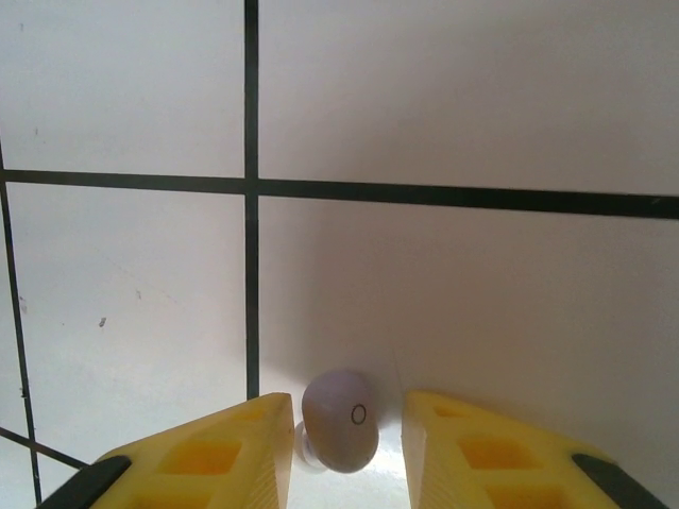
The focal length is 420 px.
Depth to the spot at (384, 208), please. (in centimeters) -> 8.8cm
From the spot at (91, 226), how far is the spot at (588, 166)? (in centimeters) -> 12.8cm
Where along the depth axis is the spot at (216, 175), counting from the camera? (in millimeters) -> 104mm
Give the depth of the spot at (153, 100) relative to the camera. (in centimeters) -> 10.8cm
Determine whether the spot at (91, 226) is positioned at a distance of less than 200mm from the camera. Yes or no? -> yes
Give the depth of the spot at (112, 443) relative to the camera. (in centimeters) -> 13.7cm
